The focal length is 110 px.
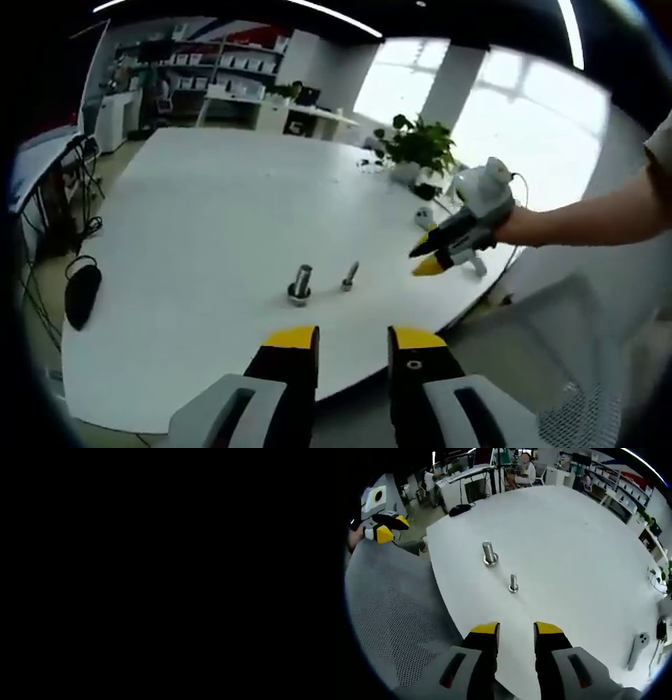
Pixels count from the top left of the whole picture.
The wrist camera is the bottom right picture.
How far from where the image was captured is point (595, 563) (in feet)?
0.901

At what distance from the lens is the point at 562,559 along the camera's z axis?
279 mm

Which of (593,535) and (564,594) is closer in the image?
(564,594)

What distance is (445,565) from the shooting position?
0.277 meters

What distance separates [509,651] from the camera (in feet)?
0.573

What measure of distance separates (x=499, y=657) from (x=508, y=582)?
0.163 m

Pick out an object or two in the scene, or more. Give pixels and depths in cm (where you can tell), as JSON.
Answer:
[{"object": "white round table", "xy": [583, 553], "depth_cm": 29.3}, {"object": "thinner small stud", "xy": [513, 583], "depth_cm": 21.7}, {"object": "thick threaded stud", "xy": [489, 553], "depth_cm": 23.3}, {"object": "grey mesh chair", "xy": [388, 621]}]

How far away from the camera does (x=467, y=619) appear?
20.6 cm

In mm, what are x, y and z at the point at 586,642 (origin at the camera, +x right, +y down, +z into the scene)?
(162, 149, 171)

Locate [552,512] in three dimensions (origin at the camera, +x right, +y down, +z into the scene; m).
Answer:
(0.175, -0.272, 0.410)

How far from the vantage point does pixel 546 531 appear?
13.33 inches

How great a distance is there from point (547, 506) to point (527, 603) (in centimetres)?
46.1

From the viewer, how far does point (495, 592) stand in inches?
9.35

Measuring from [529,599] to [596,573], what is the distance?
217mm

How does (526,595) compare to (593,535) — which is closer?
(526,595)

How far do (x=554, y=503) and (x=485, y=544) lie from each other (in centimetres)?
47.9

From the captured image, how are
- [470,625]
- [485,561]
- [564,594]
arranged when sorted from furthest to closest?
[485,561] → [564,594] → [470,625]

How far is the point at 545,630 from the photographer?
0.086 metres
